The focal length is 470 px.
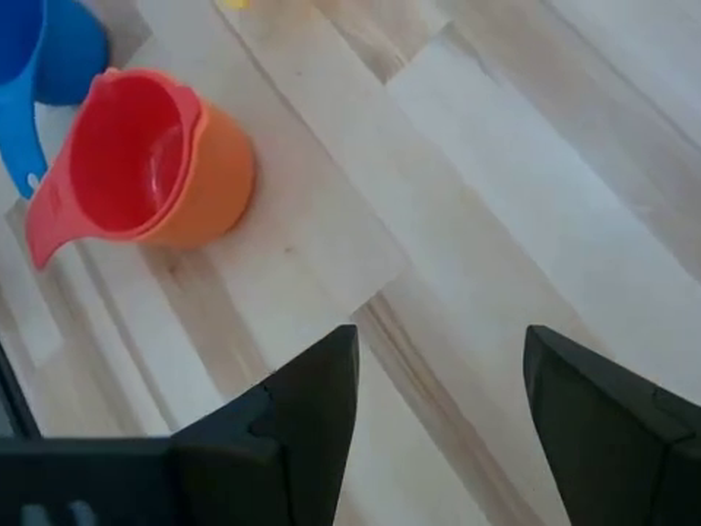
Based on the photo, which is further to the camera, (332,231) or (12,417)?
(12,417)

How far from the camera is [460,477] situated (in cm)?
21.0

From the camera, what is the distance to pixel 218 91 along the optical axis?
0.289 metres

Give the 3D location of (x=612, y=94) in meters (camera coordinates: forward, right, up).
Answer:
(0.191, 0.111, 0.072)

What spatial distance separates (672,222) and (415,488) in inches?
6.38

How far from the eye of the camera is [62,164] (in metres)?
0.255

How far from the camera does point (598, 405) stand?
68 mm

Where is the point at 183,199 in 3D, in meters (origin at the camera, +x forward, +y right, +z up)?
(0.228, -0.076, 0.029)

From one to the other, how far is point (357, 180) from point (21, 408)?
0.291 metres

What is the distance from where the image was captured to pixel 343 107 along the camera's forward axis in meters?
0.250

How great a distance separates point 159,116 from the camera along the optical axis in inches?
10.51

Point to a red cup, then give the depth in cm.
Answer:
[138, 152], 28.0 cm

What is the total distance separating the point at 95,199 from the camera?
0.256 m

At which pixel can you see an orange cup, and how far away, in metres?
(211, 181), 0.241 metres

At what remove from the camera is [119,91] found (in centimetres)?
24.8

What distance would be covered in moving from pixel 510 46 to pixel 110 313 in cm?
28.2

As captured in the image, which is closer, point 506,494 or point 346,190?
point 506,494

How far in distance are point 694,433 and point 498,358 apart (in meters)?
0.153

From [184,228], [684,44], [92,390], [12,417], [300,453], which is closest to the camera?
[300,453]
